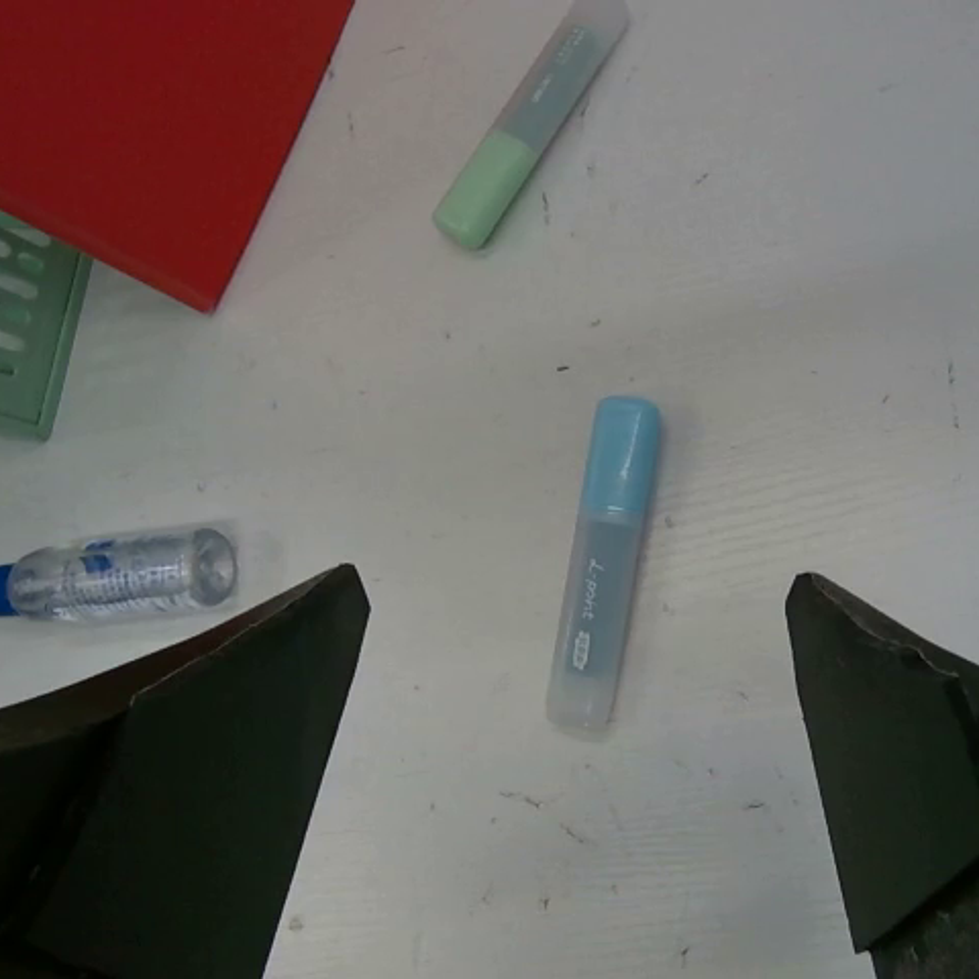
> how much further forward from the gripper tips to the light blue marker at [614, 490]
Roughly 10.0 cm.
> how much further forward from the gripper tips to the bottle at [151, 572]
Roughly 9.2 cm.
> How far do I shift left or right to line up with the bottle at [151, 572]?
17.3 cm left.
> Could you tell me how far to the left or right the light blue marker at [614, 490] is from the fingers?
0.8 cm right.
